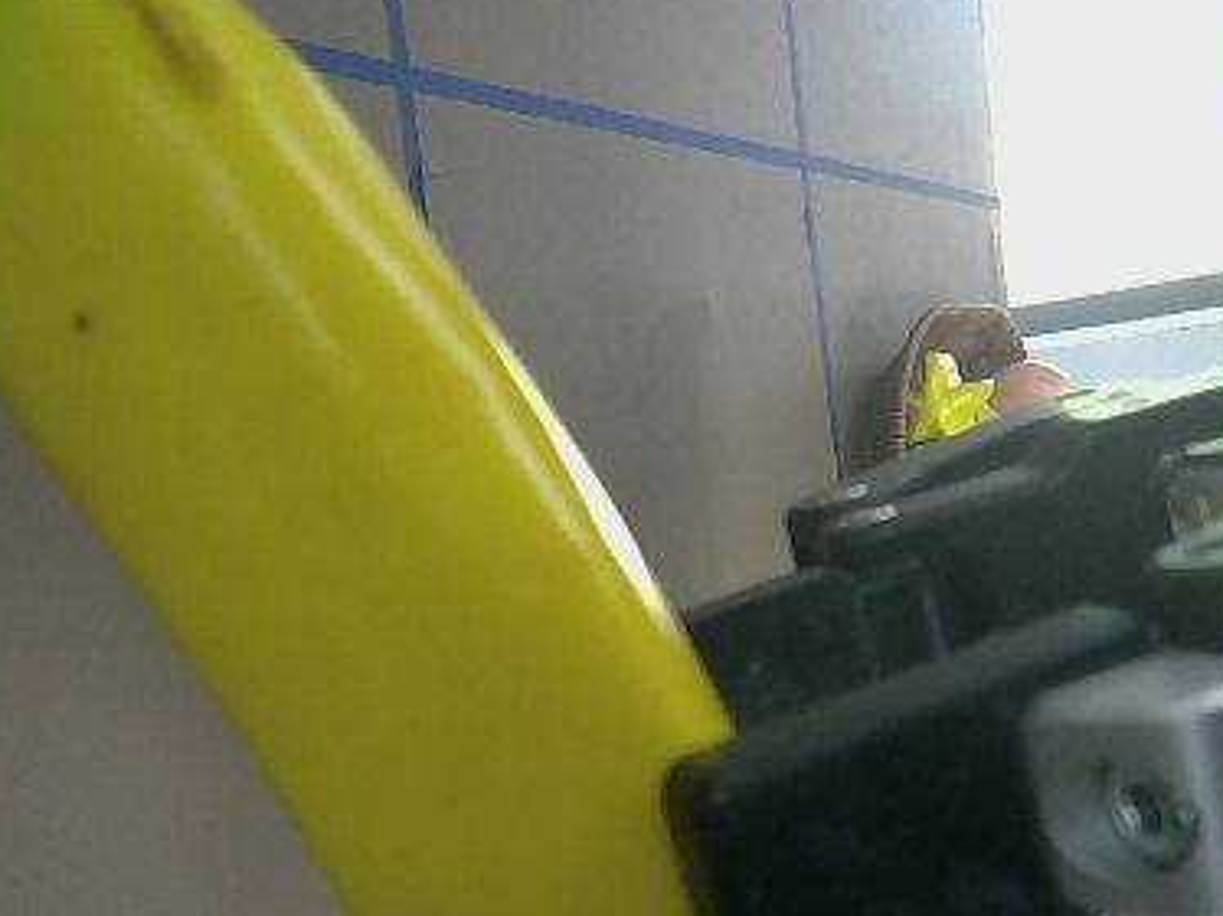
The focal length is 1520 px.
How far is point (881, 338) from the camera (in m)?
1.033
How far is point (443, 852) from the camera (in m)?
0.121
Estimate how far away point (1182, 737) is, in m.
0.101
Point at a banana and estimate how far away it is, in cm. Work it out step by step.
Location: (204, 299)
Opposite edges: (243, 732), (630, 541)
Apparent span = √((630 - 243)² + (732 - 541)²) = 432 px
True span ≈ 3.5 cm
Distance = focal length · true span / apparent span = 1520 · 3.5 / 432 = 12.3 cm
